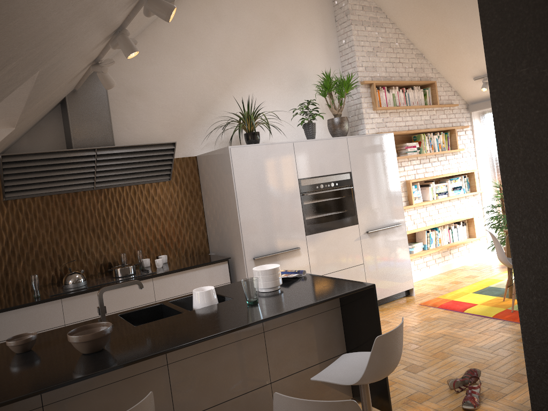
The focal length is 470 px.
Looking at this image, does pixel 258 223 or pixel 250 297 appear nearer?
pixel 250 297

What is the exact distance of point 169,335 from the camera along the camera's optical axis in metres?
2.38

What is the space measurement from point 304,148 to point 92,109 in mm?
2109

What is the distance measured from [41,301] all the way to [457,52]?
5.87 meters

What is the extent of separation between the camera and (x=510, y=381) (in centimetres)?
332

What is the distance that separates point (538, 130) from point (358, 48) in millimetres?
6002

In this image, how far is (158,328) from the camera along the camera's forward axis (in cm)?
252

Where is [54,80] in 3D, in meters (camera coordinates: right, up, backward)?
(-1.21, 0.58, -2.60)

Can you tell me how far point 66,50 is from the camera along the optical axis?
6.67ft

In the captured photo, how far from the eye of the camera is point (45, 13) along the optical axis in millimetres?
1235

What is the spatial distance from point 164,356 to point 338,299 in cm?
120

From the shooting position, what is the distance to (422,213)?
21.8ft

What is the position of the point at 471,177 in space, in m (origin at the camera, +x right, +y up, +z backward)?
(3.02, 0.12, -7.27)

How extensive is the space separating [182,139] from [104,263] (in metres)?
1.50

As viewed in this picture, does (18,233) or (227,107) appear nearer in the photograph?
(18,233)

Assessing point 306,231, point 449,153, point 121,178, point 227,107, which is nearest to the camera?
point 121,178

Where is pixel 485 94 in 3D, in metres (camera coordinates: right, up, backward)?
(3.13, 1.34, -7.01)

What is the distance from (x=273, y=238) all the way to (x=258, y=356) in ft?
6.56

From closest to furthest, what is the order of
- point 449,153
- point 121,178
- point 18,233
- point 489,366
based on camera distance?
point 489,366 < point 18,233 < point 121,178 < point 449,153

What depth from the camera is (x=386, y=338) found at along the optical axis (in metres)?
2.14

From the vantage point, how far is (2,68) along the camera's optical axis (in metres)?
1.38

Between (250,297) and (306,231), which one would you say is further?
(306,231)

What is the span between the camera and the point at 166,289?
4.31 m
